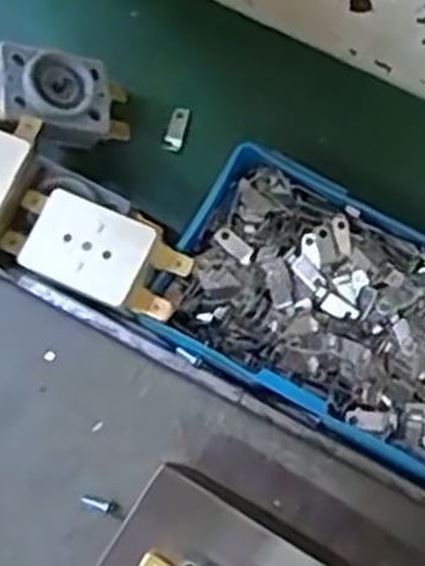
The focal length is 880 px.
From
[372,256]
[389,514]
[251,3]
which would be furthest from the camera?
[251,3]

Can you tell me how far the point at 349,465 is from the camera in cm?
26.6

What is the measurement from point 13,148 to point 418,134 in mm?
136

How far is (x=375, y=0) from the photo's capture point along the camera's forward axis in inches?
12.81

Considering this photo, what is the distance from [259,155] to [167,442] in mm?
98

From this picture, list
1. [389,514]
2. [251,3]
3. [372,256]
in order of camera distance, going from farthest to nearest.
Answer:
[251,3], [372,256], [389,514]

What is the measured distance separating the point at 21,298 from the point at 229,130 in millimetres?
96

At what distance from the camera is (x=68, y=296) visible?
0.30 meters

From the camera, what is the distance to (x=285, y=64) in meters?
0.33

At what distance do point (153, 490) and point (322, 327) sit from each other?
0.271ft

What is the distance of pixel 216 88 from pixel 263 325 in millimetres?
93

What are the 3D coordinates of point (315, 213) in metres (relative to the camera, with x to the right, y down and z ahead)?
(0.035, -0.023, 0.295)

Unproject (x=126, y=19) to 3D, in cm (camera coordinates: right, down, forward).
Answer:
(-3.1, -9.8, 34.1)

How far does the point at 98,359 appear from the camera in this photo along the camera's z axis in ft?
0.92

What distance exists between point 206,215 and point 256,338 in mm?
43

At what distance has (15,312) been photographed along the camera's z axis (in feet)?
0.94

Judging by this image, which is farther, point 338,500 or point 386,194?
point 386,194

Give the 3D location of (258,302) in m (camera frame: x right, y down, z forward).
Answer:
(0.016, 0.007, 0.295)

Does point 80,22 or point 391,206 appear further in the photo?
point 80,22

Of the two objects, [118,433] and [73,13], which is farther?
[73,13]

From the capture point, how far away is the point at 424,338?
0.28 metres

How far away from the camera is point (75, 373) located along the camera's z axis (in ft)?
0.92

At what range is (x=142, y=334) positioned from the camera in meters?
0.29
